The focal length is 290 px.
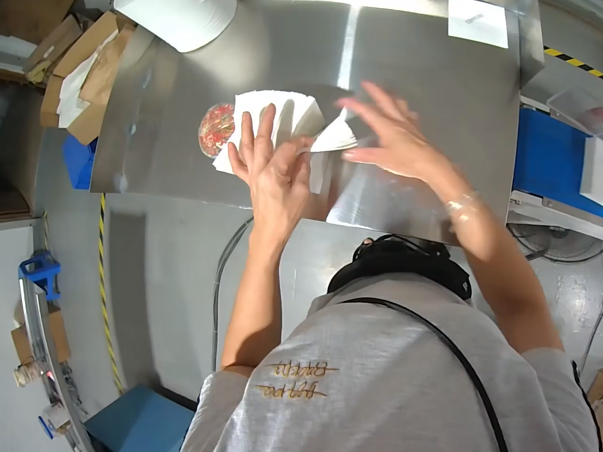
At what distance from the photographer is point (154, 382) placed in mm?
1692

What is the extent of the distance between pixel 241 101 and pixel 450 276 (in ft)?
1.331

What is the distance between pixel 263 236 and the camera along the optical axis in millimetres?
342

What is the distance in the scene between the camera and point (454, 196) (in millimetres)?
313

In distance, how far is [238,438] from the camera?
167 mm

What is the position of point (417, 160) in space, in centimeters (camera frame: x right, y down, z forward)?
(13.6, -8.2, 32.7)

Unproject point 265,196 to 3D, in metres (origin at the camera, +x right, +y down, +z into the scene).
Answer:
(-0.041, -0.032, 0.323)

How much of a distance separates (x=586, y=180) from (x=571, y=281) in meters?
1.109

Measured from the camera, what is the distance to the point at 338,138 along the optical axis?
13.80 inches

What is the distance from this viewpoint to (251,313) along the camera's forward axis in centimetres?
35.4

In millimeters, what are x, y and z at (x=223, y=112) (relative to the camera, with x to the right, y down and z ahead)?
(-126, -172, 414)

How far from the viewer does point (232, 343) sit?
1.190 feet

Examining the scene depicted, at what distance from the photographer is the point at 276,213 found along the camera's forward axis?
0.329 metres

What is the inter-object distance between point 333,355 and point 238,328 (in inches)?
7.38

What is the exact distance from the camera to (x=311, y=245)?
1398 mm
